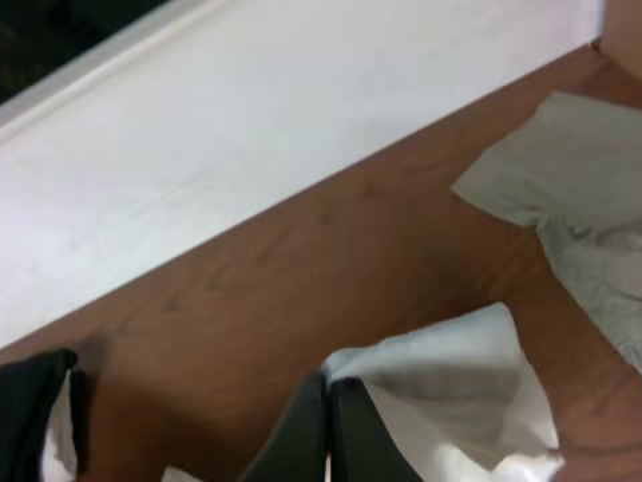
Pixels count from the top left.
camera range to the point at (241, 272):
79.1cm.
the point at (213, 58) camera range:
59.7cm.
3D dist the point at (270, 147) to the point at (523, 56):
46.0cm.
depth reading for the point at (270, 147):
73.5cm.
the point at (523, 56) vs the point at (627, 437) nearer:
The point at (627, 437).
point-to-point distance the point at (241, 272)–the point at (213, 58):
36.5cm.
